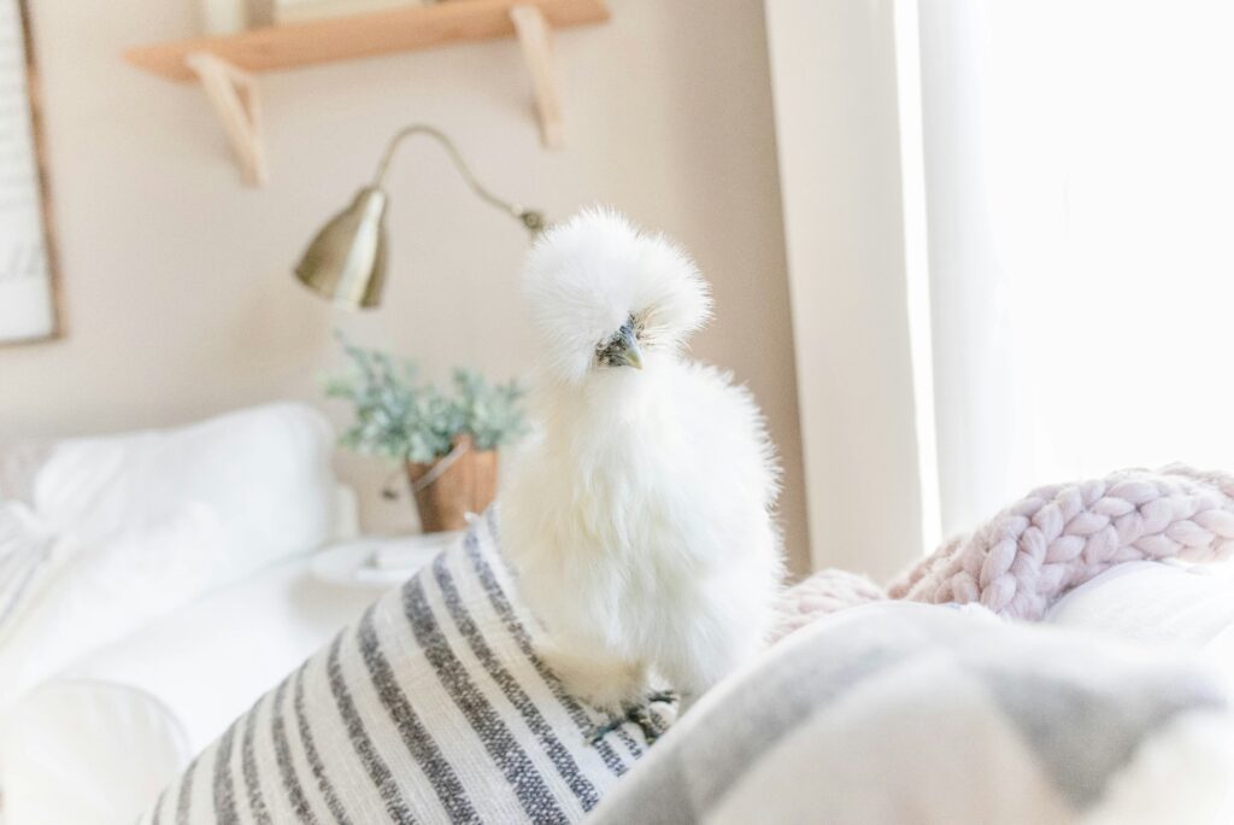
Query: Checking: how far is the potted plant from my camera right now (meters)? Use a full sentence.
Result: In this image, the depth of the potted plant is roughly 1.87 metres.
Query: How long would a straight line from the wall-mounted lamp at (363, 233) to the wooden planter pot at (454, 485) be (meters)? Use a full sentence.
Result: The distance from the wall-mounted lamp at (363, 233) to the wooden planter pot at (454, 485) is 0.35 metres.
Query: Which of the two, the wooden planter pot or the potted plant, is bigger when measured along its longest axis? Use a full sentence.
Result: Going by longest dimension, the larger of the wooden planter pot and the potted plant is the potted plant.
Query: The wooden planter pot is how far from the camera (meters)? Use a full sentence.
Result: The depth at the wooden planter pot is 1.88 metres.
